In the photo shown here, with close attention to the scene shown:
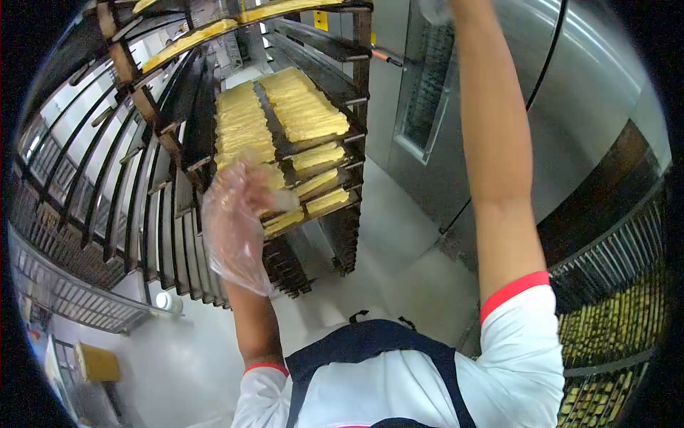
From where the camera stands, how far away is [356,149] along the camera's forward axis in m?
0.523

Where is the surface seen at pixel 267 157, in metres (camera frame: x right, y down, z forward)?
(-0.155, -0.131, 0.418)

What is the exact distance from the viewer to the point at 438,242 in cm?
160.6

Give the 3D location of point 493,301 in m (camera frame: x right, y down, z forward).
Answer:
(0.149, 0.080, 0.171)

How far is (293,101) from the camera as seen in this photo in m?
0.501

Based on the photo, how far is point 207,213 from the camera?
0.228 meters

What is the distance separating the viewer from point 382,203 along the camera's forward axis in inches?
73.50

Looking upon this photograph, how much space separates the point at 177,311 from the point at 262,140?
1558 mm

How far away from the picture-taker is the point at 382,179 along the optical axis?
1.935 metres

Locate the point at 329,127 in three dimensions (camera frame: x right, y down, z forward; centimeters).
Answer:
(-3.0, -19.9, 43.5)

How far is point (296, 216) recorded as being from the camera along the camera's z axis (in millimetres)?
655

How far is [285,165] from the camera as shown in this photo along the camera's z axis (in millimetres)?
513

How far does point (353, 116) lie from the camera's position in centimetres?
45.3
